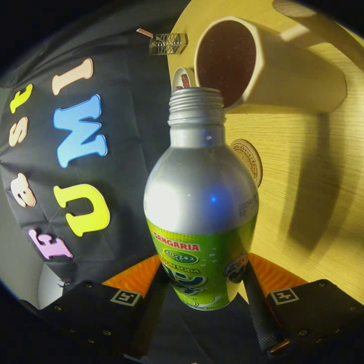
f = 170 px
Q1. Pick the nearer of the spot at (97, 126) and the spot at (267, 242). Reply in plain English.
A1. The spot at (267, 242) is the nearer one.

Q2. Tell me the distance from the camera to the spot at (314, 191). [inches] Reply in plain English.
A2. Roughly 5.6 in from the viewpoint.

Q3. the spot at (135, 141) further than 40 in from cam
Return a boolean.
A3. False

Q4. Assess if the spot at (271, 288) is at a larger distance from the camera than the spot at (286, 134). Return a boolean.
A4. False

